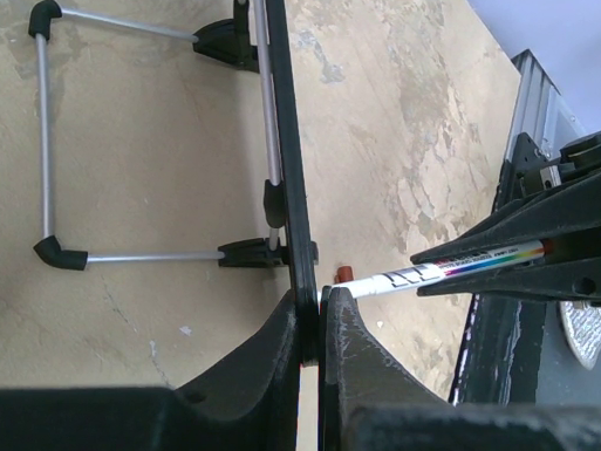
Operator: The spot at [89, 164]: less than 8 inches from camera? Return a boolean.
Robot: False
Operator: I want to know how far the spot at [186, 211] is from the camera.
Robot: 12.9 inches.
Operator: How far does the spot at [407, 142] lie from the point of view of this shot?
Robot: 19.7 inches.
Operator: How far back from the lens is the spot at [429, 212]?
Robot: 19.2 inches.
